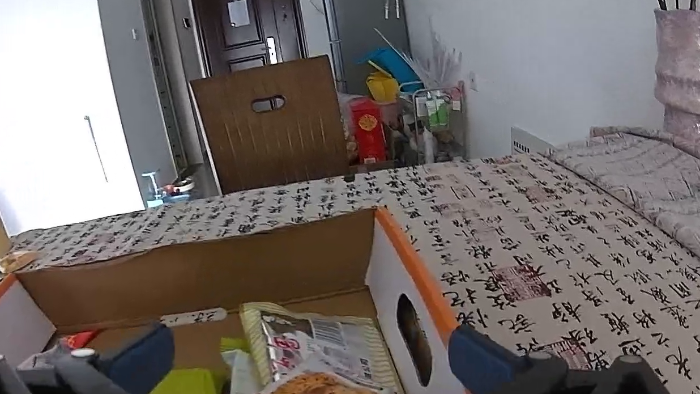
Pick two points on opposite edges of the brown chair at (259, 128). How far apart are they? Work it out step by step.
Real size ≈ 37.3 cm
Opposite edges: (207, 139), (339, 113)
Size in pixels = √((339 - 207)² + (139 - 113)²) = 135 px
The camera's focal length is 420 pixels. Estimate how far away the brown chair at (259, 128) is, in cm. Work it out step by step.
Distance from the camera = focal length × real size / size in pixels = 420 × 37.3 / 135 = 116.0 cm
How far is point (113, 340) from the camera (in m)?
0.32
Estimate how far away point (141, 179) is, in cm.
275.3
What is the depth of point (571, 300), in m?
0.27
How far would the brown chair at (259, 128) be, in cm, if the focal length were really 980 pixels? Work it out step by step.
Distance from the camera = focal length × real size / size in pixels = 980 × 37.3 / 135 = 270.8 cm
